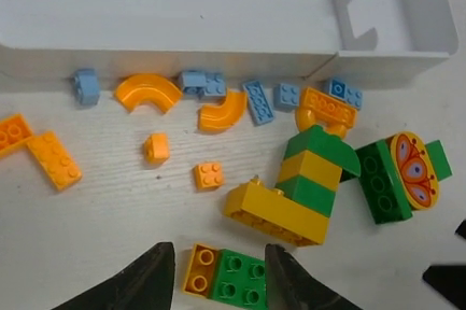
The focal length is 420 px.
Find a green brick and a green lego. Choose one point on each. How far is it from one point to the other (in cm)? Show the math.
Green brick: at (299, 188), depth ≈ 27.7 cm
Green lego: at (383, 189), depth ≈ 32.2 cm
Gap across the image ≈ 7.1 cm
Depth gap = 32.2 - 27.7 = 4.5 cm
Distance = sqrt(gap across the image^2 + depth gap^2) = sqrt(7.1^2 + 4.5^2) = 8.4 cm
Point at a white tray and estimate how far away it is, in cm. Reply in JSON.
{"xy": [357, 11], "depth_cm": 35.3}
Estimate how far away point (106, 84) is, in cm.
26.4
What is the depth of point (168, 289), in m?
0.144
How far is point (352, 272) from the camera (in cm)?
32.4
